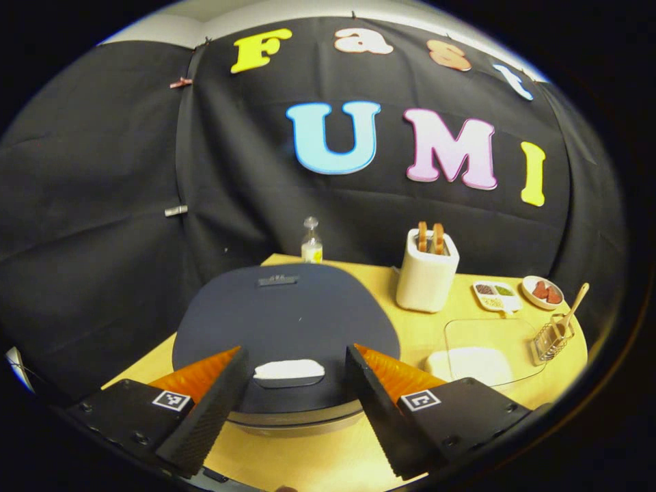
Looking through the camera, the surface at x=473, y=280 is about 60.9 cm away.
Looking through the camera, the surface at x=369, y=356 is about 12.4 cm away.
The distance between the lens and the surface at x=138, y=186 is 53.6 cm.
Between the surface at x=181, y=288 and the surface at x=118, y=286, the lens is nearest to the surface at x=118, y=286.
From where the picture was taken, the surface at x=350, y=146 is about 65.5 cm away.
